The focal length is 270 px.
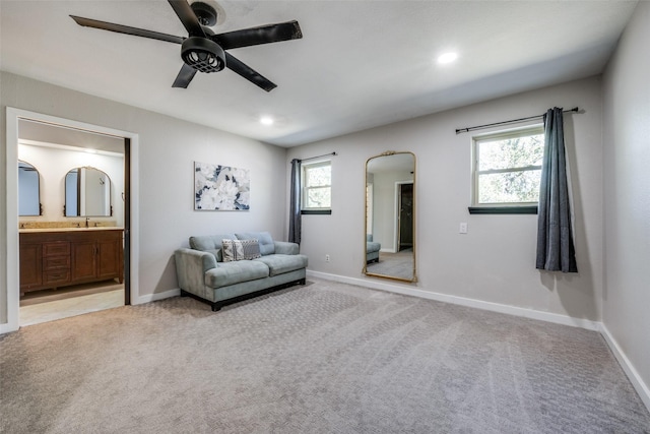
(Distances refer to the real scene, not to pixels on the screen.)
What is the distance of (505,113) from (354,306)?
2913 mm

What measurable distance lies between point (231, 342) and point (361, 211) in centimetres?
277

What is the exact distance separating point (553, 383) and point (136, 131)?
4879mm

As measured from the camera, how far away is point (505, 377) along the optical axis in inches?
76.1

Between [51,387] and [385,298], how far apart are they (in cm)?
329

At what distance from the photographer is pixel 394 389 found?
70.7 inches

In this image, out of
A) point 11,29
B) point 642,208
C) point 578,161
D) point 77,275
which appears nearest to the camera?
point 642,208

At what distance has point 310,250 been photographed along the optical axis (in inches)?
205

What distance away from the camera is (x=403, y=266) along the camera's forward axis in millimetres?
4035

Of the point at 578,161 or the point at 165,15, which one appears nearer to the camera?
the point at 165,15

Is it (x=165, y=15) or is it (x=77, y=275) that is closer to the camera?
(x=165, y=15)

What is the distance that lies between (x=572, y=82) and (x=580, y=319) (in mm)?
2431

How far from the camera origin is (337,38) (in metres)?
2.15

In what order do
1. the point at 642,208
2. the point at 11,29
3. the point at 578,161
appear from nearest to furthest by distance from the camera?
the point at 642,208, the point at 11,29, the point at 578,161

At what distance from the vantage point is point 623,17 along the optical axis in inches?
75.5

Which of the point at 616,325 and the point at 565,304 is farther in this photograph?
the point at 565,304

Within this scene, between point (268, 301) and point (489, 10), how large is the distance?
11.7ft

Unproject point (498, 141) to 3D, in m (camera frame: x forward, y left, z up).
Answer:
(3.33, -2.10, 0.91)

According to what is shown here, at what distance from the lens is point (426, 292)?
379 centimetres

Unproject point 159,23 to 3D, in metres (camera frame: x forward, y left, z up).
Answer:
(2.00, 1.20, 1.41)

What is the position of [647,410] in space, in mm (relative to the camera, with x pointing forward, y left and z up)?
(1604, -1887, -1129)

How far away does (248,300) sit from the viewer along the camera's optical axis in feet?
11.9

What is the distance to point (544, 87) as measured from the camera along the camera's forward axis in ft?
9.75
